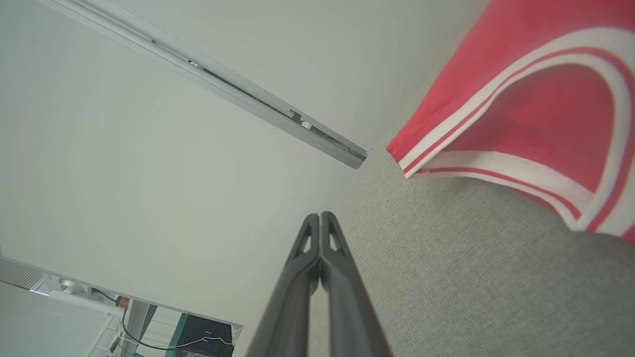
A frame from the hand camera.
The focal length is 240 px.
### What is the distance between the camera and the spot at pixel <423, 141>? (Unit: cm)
18.8 cm from the camera.

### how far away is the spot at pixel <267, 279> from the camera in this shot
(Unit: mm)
It's roughly 1023 mm from the lens.

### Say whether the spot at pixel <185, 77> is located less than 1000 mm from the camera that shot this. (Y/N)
Y.

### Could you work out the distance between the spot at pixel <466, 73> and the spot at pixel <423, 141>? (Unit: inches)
2.1 in or so.

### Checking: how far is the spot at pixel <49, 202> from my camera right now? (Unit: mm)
Approximately 827 mm.

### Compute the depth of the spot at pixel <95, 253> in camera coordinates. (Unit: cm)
That's 94.8 cm.

